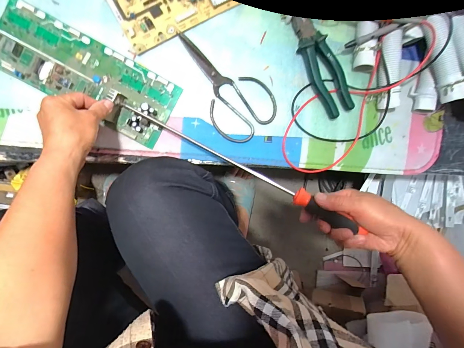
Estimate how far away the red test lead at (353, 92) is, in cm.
41.7
